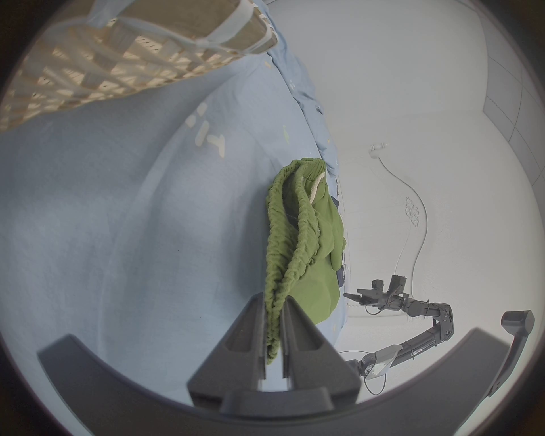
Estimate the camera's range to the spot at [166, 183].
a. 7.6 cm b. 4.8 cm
a.

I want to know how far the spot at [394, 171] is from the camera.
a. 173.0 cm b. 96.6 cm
b.

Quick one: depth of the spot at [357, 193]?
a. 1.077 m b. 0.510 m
a.

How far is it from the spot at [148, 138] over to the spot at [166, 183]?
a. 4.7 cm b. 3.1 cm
b.

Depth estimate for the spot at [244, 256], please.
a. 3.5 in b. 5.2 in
b.

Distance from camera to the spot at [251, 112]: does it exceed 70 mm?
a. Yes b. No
a.

